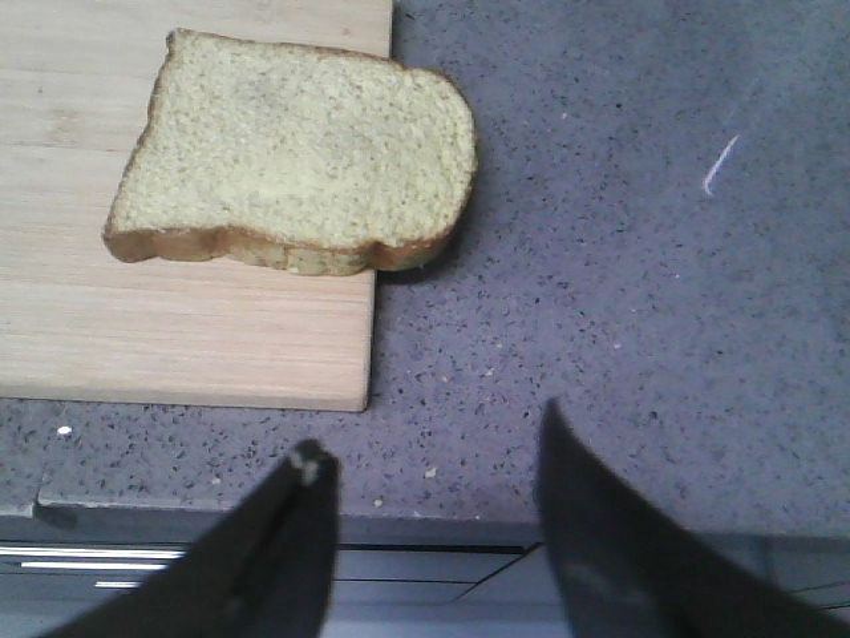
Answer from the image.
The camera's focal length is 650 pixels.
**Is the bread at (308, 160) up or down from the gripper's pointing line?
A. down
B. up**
B. up

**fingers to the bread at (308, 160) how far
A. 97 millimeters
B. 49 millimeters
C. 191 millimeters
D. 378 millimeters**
C. 191 millimeters

